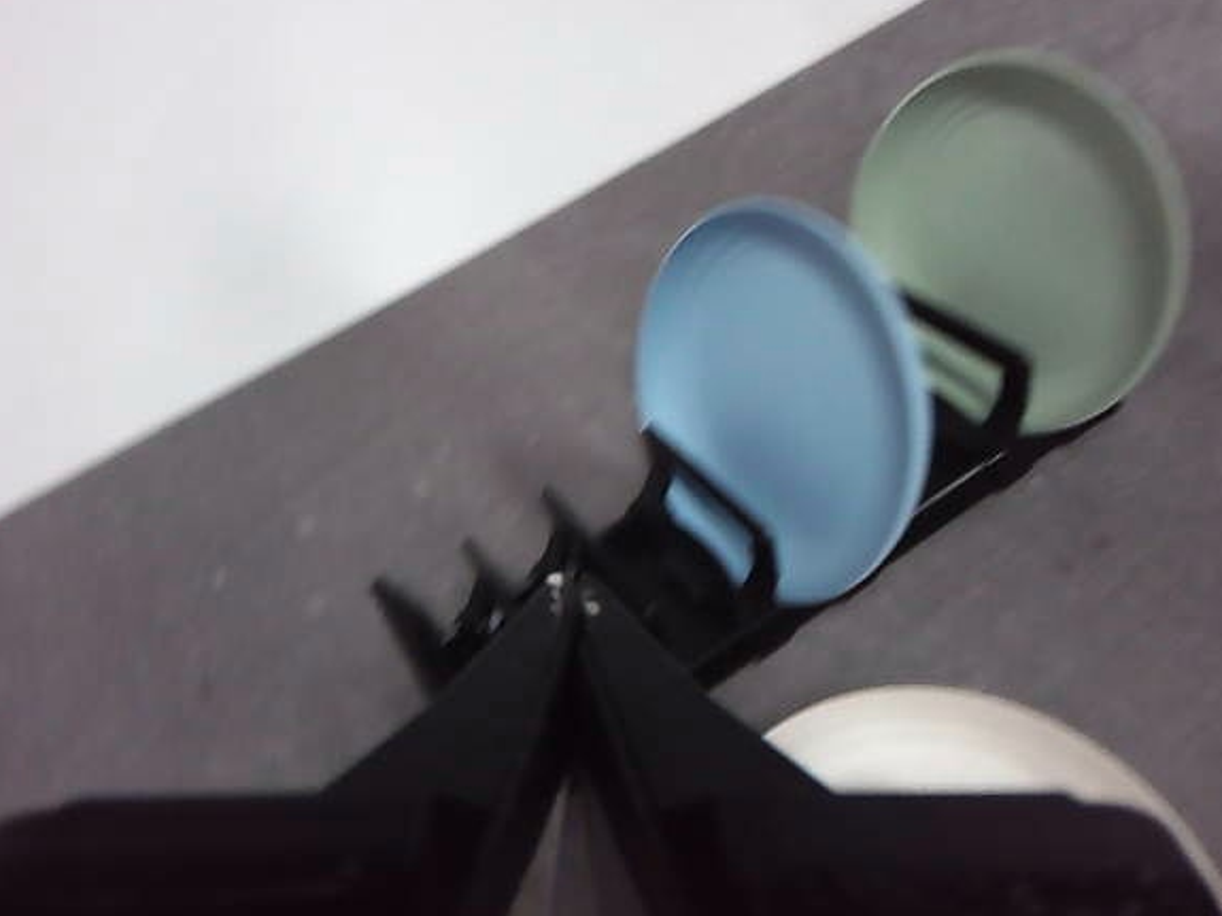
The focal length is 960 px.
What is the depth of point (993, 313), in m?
0.549
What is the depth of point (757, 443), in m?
0.524
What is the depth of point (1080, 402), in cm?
49.9
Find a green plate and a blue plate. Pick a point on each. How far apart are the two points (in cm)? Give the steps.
Green plate: pixel (1021, 198), depth ≈ 52.0 cm
Blue plate: pixel (781, 375), depth ≈ 50.4 cm
Offset in the image plane ≈ 16.2 cm
Depth offset = 52.0 - 50.4 = 1.6 cm
Total distance = sqrt(offset in the image plane^2 + depth offset^2) = sqrt(16.2^2 + 1.6^2) = 16.3 cm
